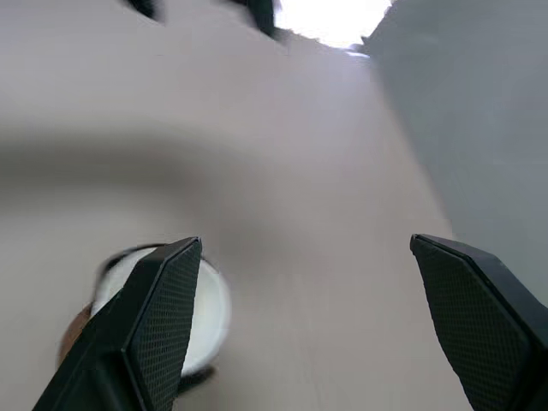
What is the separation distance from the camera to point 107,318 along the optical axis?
0.209 ft

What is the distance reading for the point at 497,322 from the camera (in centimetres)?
6.5

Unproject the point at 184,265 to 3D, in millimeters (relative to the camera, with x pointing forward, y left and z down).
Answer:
(89, 22, 16)

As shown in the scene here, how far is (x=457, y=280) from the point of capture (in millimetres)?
79

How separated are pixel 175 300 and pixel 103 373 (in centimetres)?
2.4

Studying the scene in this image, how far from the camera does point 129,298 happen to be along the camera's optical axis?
0.067 metres

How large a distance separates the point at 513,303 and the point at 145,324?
0.229 ft

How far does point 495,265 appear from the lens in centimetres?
7.4

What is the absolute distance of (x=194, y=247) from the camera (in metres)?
0.098

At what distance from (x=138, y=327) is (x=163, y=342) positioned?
1.2 centimetres

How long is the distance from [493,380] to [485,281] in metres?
0.019

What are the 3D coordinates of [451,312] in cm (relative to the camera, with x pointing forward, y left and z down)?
(8.2, -4.5, 2.6)

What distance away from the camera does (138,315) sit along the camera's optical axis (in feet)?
0.205

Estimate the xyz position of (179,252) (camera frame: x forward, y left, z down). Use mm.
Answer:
(86, 23, 12)

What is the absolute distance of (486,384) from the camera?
69 millimetres

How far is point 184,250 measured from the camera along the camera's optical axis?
0.090 metres
